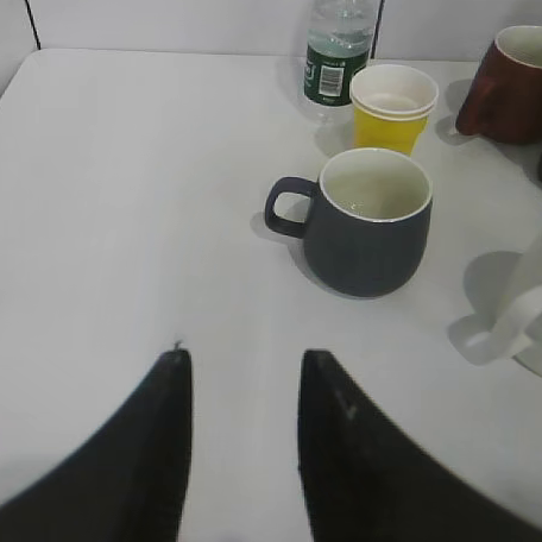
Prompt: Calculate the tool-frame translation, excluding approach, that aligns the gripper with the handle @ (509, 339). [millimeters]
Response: right by 172, down by 119

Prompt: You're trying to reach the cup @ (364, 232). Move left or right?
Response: right

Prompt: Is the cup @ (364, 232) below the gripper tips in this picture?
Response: no

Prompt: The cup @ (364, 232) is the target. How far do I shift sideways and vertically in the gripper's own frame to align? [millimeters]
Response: right by 86, down by 64

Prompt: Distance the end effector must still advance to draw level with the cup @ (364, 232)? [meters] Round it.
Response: 0.27

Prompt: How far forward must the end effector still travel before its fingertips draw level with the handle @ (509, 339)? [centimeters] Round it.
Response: 23

